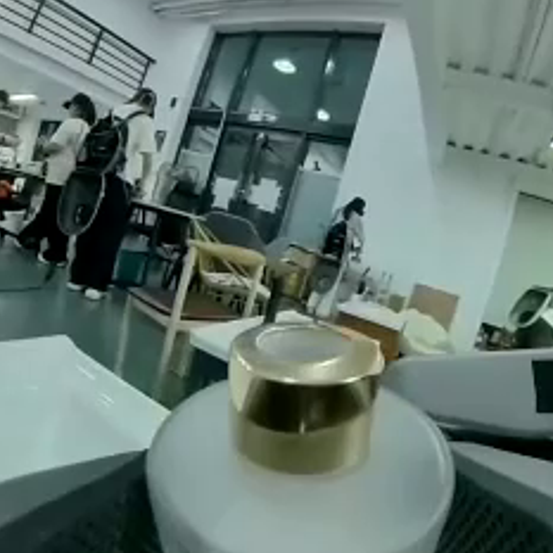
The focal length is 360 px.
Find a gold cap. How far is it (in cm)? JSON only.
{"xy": [300, 380], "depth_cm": 5.6}
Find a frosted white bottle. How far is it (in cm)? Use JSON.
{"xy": [300, 490], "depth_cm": 5.8}
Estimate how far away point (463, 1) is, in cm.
184.7
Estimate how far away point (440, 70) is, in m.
2.50
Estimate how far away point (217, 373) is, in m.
0.92
